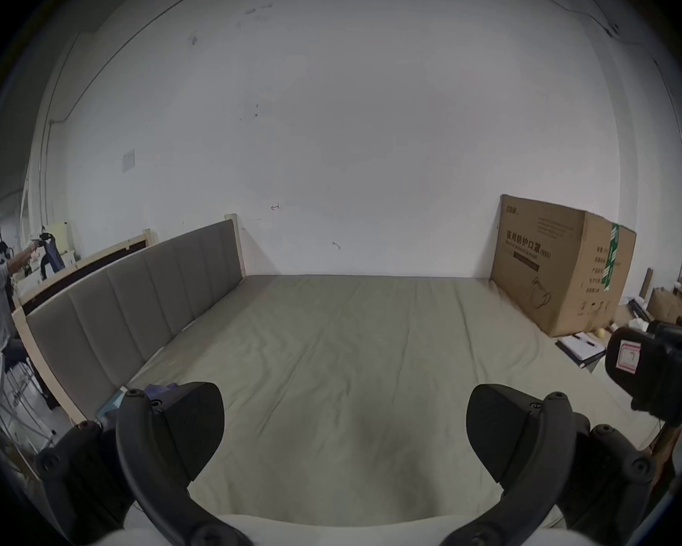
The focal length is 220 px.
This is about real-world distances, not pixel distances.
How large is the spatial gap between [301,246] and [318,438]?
99.4cm

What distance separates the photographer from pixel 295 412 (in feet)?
1.425

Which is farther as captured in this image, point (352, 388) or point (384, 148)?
point (384, 148)

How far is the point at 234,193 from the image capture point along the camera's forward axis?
3.749 ft

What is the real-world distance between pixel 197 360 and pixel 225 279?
1.866 feet

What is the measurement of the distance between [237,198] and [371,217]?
2.557ft

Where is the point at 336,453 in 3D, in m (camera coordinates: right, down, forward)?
(-0.011, 0.356, 0.338)

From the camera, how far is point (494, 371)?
49.2 cm

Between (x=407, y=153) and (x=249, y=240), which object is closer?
(x=407, y=153)

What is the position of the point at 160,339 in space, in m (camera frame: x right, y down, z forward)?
(-0.679, 0.243, 0.616)

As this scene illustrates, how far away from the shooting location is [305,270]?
1265 millimetres

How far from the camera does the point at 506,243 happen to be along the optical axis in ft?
3.145

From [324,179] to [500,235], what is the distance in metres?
1.018

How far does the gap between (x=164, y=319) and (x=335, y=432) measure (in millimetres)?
729

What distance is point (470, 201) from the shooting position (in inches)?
39.72

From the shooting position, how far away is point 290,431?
0.385 metres

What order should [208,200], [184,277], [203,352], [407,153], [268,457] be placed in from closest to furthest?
1. [268,457]
2. [203,352]
3. [184,277]
4. [407,153]
5. [208,200]

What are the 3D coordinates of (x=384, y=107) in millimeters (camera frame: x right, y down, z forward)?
(215, -837, 894)

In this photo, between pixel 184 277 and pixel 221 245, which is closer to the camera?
pixel 184 277

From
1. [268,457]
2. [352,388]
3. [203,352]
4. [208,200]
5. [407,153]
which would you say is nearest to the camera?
[268,457]

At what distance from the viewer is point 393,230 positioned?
1126 millimetres

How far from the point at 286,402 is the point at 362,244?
887 mm

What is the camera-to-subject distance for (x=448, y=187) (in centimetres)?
100.4
